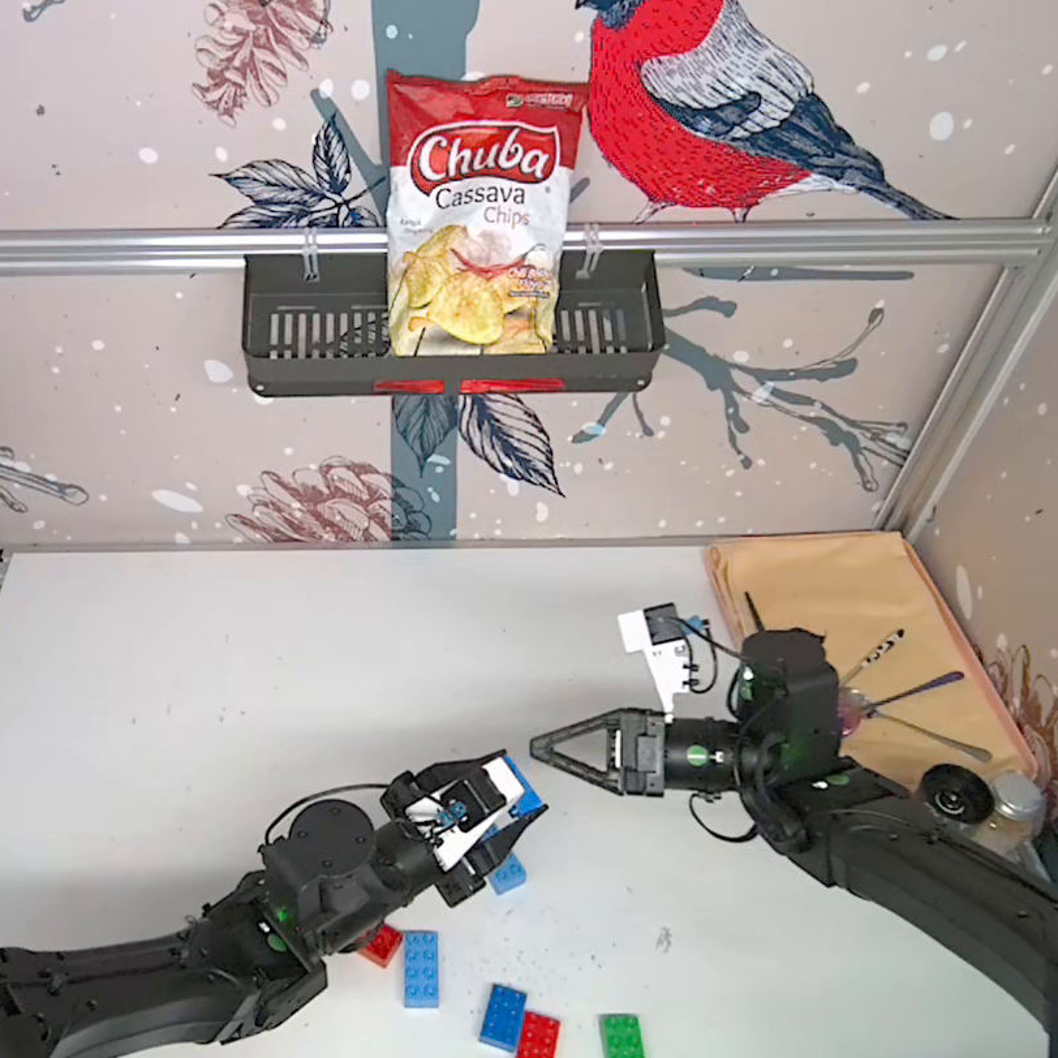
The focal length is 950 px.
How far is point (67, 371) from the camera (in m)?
1.094
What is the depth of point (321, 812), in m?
0.629
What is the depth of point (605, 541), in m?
1.261
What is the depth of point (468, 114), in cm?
85.9
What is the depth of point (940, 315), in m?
1.068
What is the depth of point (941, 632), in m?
1.129
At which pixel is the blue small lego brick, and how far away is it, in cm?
(504, 1009), 84.1 cm
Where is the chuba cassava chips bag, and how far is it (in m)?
(478, 168), 0.866 m
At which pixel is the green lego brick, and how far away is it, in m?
(623, 1056), 0.815 m
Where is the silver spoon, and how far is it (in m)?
(857, 702), 1.056 m
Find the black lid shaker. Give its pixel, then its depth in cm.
(953, 790), 86.8 cm
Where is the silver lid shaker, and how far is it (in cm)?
(1018, 798), 86.8 cm
